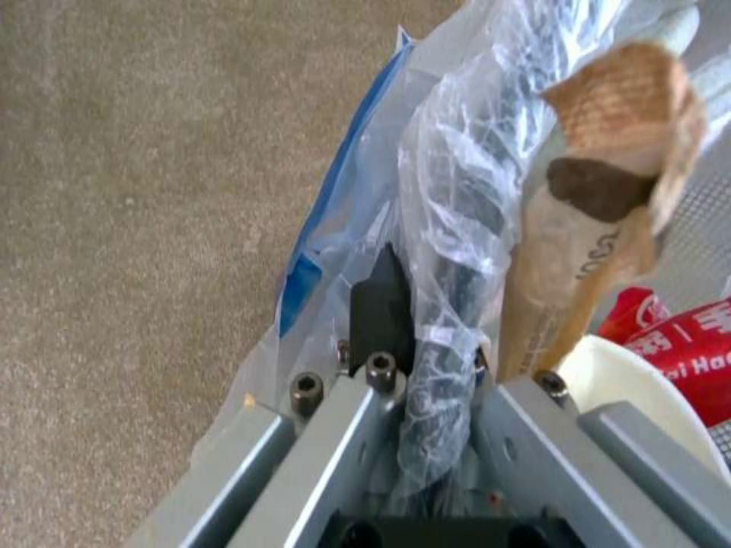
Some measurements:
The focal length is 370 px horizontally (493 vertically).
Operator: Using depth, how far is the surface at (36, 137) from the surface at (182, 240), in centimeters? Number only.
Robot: 14.8
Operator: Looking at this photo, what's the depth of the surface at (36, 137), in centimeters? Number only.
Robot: 34.4
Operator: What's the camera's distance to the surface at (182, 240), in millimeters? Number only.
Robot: 362
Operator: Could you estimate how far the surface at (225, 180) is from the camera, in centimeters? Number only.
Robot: 39.4
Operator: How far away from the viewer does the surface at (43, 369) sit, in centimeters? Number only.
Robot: 29.9
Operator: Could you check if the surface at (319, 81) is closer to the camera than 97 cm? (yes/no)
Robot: yes
